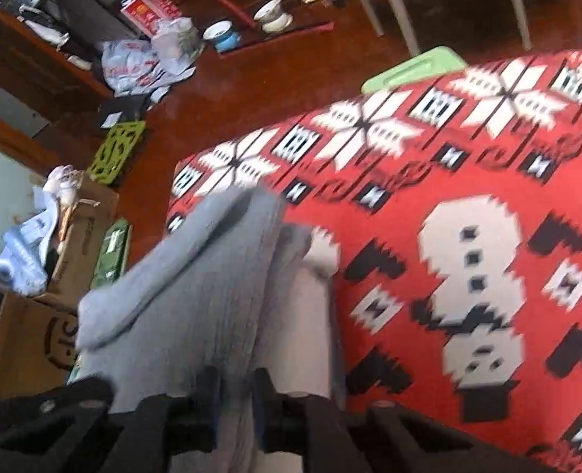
Weighing the surface at (552,352) against the surface at (62,24) for camera distance, the nearer is the surface at (552,352).
The estimated distance from the surface at (250,33) to the surface at (552,352) is 1.63 metres.
The surface at (250,33) is at a depth of 1.50 metres.
The 3D distance between the surface at (124,22) and the surface at (62,24) comes to 0.34 metres.
From where the picture was taken, the surface at (557,175) is about 0.24 metres away.
The straight-line distance between the surface at (557,175) and the surface at (437,28) is 1.06 metres.
In this image, the depth of the surface at (17,126) is roughly 2.41 metres.
From the lens, the surface at (437,28) is about 1.06 metres away.
